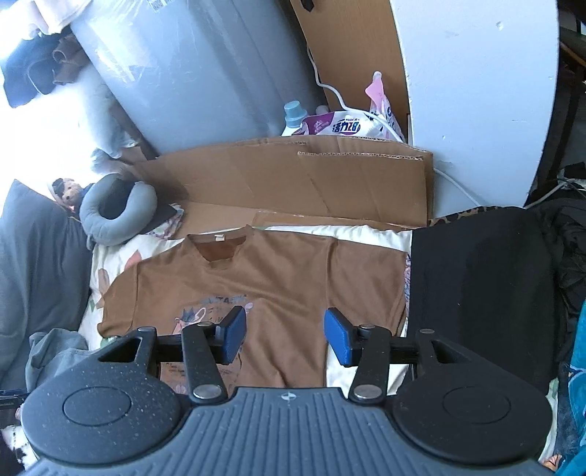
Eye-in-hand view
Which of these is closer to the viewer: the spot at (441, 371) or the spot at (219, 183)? The nearer one is the spot at (441, 371).
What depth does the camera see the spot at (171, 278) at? About 30.0 in.
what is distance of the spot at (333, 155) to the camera 19.3 in.
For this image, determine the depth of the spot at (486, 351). Estimated at 12.5 in.
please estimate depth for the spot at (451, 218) It's about 18.5 in away.
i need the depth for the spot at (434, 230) Its depth is about 18.2 in.
